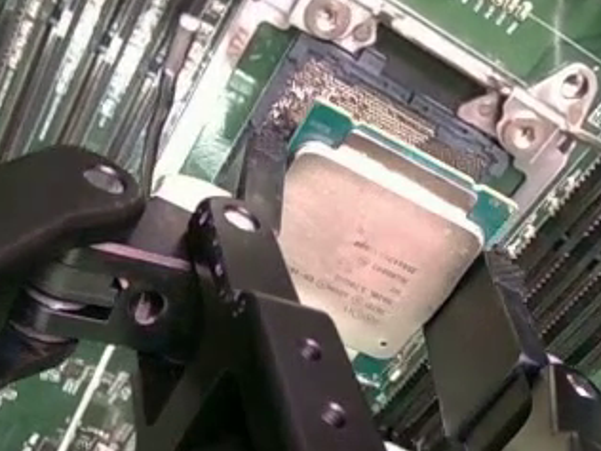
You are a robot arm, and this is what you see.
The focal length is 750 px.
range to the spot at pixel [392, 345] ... 16.0 centimeters
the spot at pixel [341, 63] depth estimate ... 15.1 centimeters
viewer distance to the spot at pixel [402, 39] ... 14.9 centimeters
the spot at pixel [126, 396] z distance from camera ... 20.2 centimeters
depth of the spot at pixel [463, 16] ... 14.7 centimeters
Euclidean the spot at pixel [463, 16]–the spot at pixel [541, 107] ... 2.4 centimeters
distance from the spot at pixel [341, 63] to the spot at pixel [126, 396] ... 10.8 centimeters
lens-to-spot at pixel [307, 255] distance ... 14.8 centimeters
